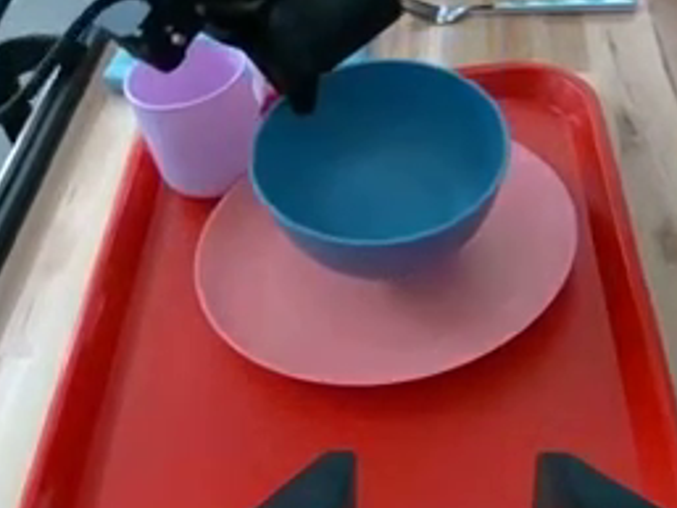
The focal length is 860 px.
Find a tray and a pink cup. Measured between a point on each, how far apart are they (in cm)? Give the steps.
Tray: at (183, 432), depth ≈ 49.9 cm
Pink cup: at (196, 103), depth ≈ 56.5 cm
Gap in the image plane ≈ 21.2 cm
Depth gap = 56.5 - 49.9 = 6.6 cm
Distance = √(gap in the image plane² + depth gap²) = √(21.2² + 6.6²) = 22.2 cm
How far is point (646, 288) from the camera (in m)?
0.50
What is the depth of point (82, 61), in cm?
76.9
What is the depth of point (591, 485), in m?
0.09
